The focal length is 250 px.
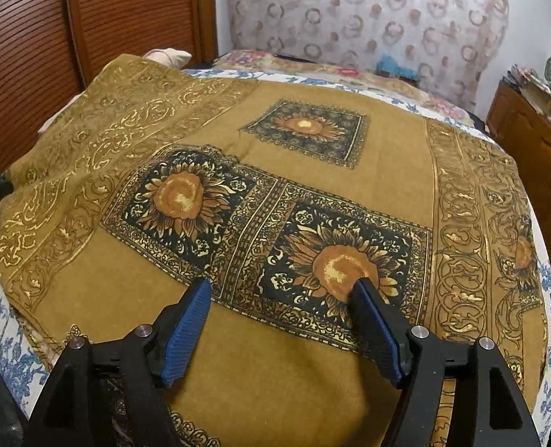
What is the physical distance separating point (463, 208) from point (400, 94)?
1.158 meters

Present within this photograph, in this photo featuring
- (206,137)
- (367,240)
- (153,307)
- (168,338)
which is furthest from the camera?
(206,137)

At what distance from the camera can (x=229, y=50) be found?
1.884 metres

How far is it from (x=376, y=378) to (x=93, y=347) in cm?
10.8

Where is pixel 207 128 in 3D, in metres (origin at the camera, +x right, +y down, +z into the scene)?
(-0.061, -0.084, 0.205)

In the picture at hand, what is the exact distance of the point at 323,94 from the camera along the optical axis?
0.258 metres

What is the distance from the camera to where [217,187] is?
15.1 centimetres

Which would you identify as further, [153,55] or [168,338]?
[153,55]

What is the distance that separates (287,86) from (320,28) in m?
1.854

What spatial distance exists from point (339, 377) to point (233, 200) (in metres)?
0.110

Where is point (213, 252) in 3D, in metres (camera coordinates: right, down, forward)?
(-0.032, 0.015, 0.126)

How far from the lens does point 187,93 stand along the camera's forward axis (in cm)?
26.8

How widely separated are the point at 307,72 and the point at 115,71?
1.075 metres

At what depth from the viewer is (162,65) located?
30.8cm

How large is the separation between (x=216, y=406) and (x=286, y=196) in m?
0.121

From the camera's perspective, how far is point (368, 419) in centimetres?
7.1

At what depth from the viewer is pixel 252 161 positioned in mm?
175

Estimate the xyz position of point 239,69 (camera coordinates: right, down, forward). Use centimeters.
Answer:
(-18.7, -79.1, 109.6)

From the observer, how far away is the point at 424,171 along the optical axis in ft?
0.565

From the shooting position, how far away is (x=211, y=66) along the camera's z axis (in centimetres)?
110.5

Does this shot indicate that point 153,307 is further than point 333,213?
No

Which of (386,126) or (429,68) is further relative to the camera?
(429,68)

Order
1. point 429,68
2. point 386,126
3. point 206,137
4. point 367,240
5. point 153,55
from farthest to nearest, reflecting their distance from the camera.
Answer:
point 429,68 → point 153,55 → point 386,126 → point 206,137 → point 367,240
